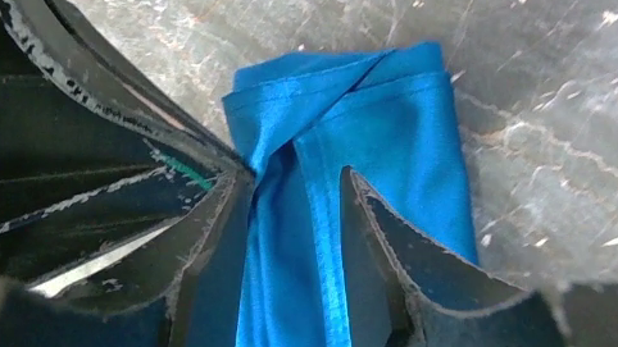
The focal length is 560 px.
Is the robot's tool lined up with the cloth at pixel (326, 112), allowing 3 centimetres of error? Answer yes or no.
Yes.
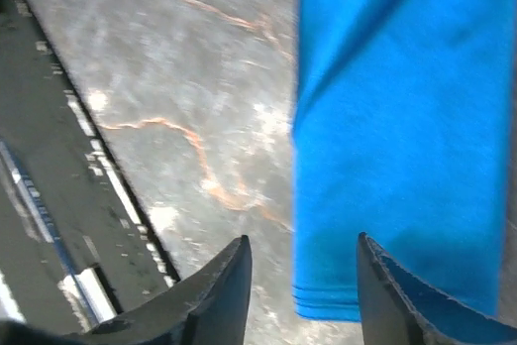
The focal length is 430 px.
Is the robot's tool lined up with the cloth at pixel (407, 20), allowing 3.1 centimetres of error? Answer yes or no.
No.
